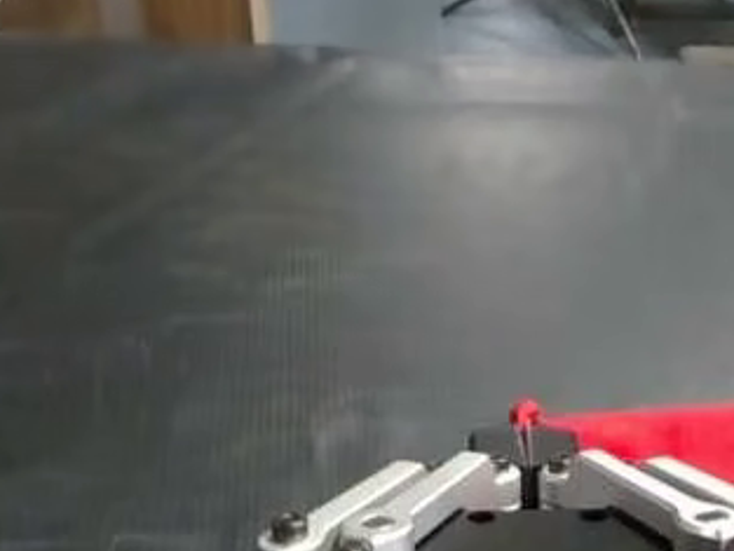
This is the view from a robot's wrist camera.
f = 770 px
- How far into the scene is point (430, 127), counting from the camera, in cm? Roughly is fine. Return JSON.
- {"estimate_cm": 34}
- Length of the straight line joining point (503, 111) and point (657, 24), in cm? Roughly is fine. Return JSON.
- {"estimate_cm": 209}
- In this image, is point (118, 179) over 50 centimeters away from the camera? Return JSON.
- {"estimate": false}
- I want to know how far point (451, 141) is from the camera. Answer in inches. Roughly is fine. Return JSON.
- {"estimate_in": 13}
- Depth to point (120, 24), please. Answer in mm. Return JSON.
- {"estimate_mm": 953}
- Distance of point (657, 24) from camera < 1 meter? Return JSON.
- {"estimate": false}
